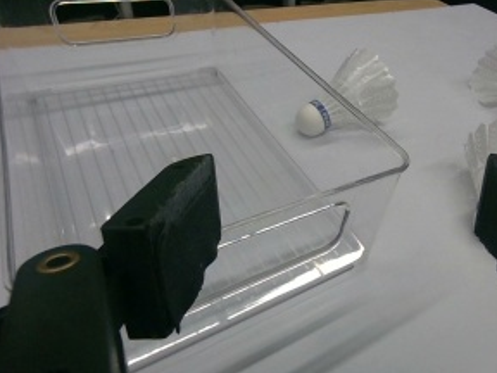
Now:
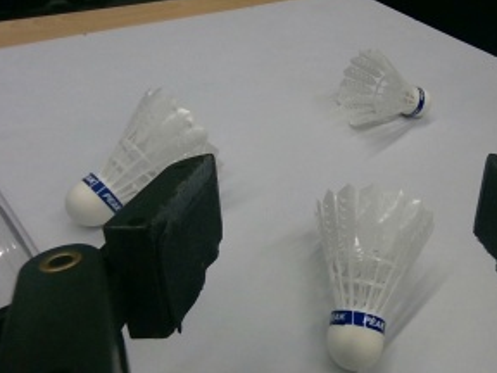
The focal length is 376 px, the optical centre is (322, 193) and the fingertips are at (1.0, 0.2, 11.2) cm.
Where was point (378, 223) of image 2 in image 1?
out of view
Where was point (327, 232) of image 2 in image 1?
[477, 152]
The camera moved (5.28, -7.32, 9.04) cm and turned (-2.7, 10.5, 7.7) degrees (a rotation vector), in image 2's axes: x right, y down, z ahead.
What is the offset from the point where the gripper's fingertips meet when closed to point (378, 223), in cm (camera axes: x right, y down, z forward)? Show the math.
In image 1: out of view, so can't triangulate
Depth by eye ~ 18.1 cm
Right of the camera = (x - centre x) * depth / focal length = (378 - 322) * 18.1 / 376 = 2.7 cm
Down from the camera = (y - centre y) * depth / focal length = (223 - 193) * 18.1 / 376 = 1.4 cm
Offset = (right, down, depth) - fingertips = (2.7, 1.4, 18.1) - (1.0, 0.2, 11.2) = (1.7, 1.2, 6.9) cm
If I closed now, would that point be between the fingertips? no
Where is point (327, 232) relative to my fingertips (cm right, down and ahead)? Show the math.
In image 1: (477, 152)
Lens distortion: small
Corrected for the turn = (477, 152) rotated by (2.7, -10.5, -7.7) degrees = (395, 122)
Disparity in y = 122 - 232 = -110 px
Pixels from centre = 122 - 193 = -71 px
Depth = (focal length * move down - pixels from centre * move ahead) / disparity = (376 * (-7.32) - (-71) * 9.04) / (-110) = (-2752.32 - (-641.84)) / (-110) = -2110.48 / (-110) = 19.2 cm
Right of the camera = (x - centre x) * depth / focal length = (327 - 322) * 19.2 / 376 = 0.3 cm
Down from the camera = (y - centre y) * depth / focal length = (232 - 193) * 19.2 / 376 = 2.0 cm
Offset = (right, down, depth) - fingertips = (0.3, 2.0, 19.2) - (1.0, 0.2, 11.2) = (-0.7, 1.8, 8.0) cm
If I closed now, would that point be between the fingertips? no
